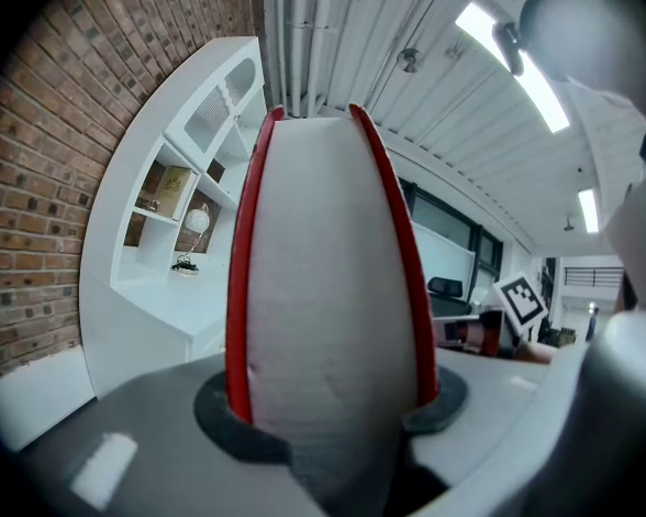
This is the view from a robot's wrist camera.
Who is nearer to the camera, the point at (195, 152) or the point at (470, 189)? The point at (195, 152).
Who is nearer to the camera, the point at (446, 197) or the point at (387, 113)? The point at (387, 113).
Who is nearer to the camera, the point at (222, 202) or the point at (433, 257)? The point at (222, 202).
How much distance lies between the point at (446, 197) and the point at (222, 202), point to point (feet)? 9.9 ft.
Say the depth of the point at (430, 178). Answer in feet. 6.5 ft.
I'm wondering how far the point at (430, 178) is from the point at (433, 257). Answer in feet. 4.0 ft.
